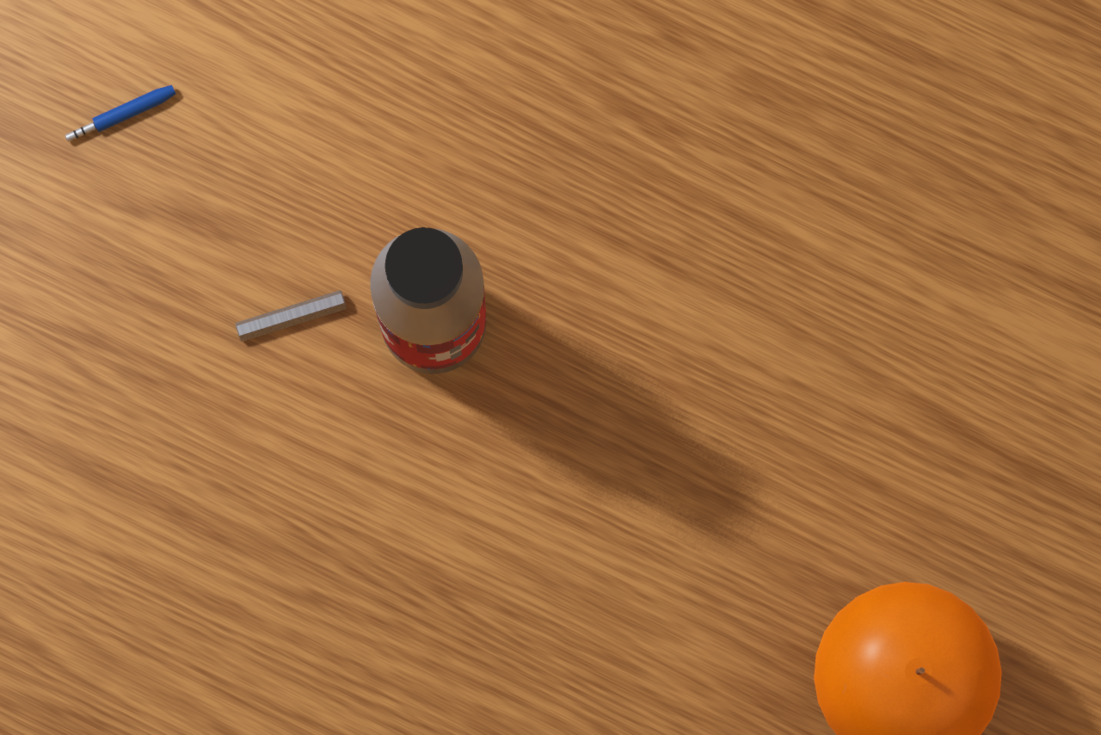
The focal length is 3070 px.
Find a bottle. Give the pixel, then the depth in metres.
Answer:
[429, 299], 1.186 metres

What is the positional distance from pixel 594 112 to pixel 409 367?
0.139 metres

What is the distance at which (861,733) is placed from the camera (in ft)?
4.095

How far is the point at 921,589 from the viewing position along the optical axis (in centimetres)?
126.1

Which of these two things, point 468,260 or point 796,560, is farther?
point 796,560

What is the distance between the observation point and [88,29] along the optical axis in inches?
52.86

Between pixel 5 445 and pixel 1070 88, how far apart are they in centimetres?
48.8

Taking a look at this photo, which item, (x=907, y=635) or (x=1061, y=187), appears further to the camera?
(x=1061, y=187)

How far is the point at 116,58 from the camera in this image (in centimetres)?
134.1

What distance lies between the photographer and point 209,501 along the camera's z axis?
4.311ft

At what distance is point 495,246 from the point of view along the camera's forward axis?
1.331 meters

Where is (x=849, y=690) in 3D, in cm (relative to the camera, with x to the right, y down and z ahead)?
(12.1, 13.1, 124.5)

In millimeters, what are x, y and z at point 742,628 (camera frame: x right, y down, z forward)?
(82, 111, 1309)

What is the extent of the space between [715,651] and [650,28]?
0.273 metres

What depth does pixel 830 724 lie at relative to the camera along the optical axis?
1264 millimetres

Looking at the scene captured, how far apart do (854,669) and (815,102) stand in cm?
25.7

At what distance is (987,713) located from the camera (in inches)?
49.33
